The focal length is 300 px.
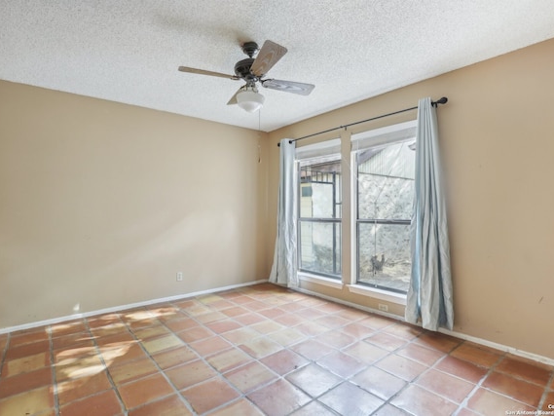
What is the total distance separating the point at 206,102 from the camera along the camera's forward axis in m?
3.82

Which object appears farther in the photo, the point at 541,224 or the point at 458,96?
the point at 458,96

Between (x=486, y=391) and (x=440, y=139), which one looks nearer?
(x=486, y=391)

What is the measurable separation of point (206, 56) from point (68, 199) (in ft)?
7.53

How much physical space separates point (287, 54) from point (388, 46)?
851 mm

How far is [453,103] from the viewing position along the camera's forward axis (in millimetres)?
2958

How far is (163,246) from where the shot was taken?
4.13 m

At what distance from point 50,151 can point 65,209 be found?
2.18 feet

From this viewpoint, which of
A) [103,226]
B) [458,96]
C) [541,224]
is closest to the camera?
[541,224]

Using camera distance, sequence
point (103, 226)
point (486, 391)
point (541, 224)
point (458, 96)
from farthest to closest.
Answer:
point (103, 226)
point (458, 96)
point (541, 224)
point (486, 391)

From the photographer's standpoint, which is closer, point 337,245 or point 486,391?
point 486,391

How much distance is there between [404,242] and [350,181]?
1.00 metres

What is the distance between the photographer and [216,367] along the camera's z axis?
2.40 metres

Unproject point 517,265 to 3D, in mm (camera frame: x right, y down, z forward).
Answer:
(2056, 492, 2575)

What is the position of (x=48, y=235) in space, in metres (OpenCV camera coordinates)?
(-2.53, 0.30, 3.34)

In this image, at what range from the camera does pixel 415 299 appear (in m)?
3.08

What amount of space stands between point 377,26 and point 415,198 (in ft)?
5.46

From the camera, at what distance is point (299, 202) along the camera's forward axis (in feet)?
15.8

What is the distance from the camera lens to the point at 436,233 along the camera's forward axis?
116 inches

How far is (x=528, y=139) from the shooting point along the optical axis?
99.1 inches

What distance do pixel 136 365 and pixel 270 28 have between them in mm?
2837

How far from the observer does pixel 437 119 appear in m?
3.06

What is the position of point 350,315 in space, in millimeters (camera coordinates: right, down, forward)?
(861, 1264, 3555)
